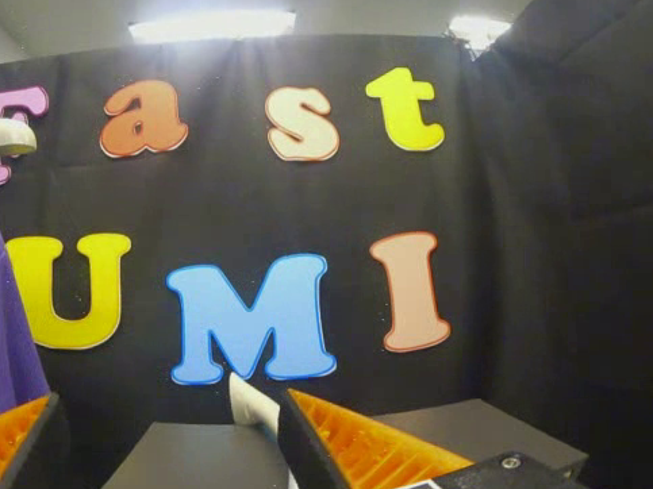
* **depth to the point at x=269, y=42 (centimetres):** 113.5
* **distance from camera to the point at x=158, y=158 (centimetres):** 98.0
* **farther object (the point at x=208, y=119 | the point at x=53, y=300):** point at x=208, y=119
* **camera-to-point at x=183, y=6 distance (centimetres):** 256.2
* **true distance the point at x=208, y=119 to the point at x=269, y=42 (centimetres):** 35.0
* **distance the point at x=134, y=269 to the point at x=183, y=6 (centimetres):** 262.9
* **range to the point at x=134, y=269 (centimetres):** 90.1
